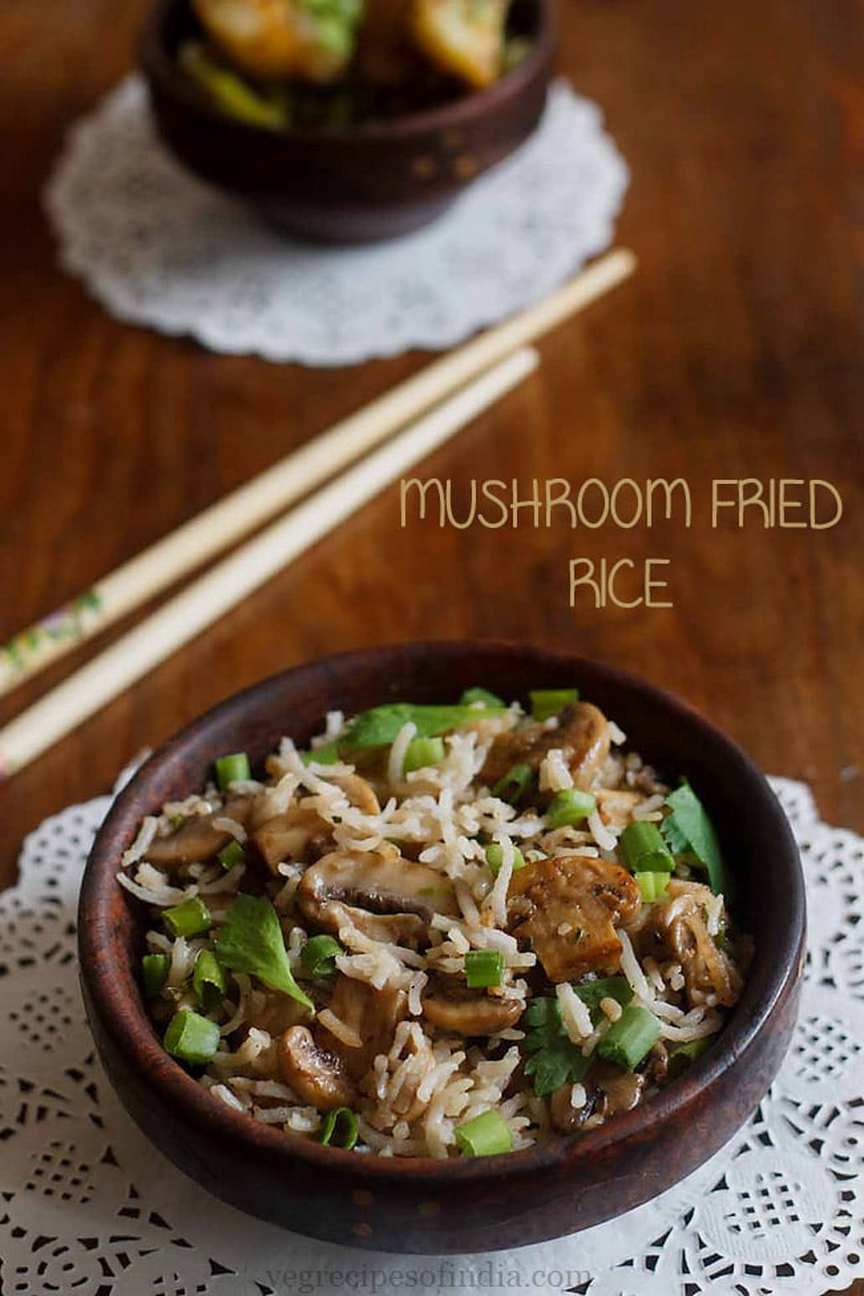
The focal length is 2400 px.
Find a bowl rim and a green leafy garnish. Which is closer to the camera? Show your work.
Bowl rim: at (371, 1166), depth: about 43.1 cm
Green leafy garnish: at (406, 714), depth: about 52.2 cm
Comparison: 43.1 < 52.2
Closer: bowl rim
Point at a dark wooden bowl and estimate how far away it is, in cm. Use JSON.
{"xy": [451, 1185], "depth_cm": 42.9}
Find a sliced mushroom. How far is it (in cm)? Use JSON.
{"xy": [372, 887], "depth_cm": 47.8}
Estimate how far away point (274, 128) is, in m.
0.700
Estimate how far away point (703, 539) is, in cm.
66.8
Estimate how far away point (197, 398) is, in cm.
72.4
